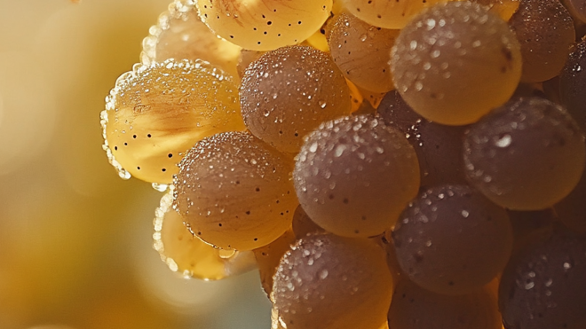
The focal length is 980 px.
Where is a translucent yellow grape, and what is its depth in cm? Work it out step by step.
Position in the image: (167, 115)
Opposite edges: (106, 151), (233, 78)
Size in pixels = √((233 - 106)² + (151 - 78)²) = 146 px
Real size ≈ 1.8 cm
Depth = focal length × real size / size in pixels = 980 × 1.8 / 146 = 12.1 cm
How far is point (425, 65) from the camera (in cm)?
10.0
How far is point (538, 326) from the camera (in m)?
0.101
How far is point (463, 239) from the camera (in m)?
0.101
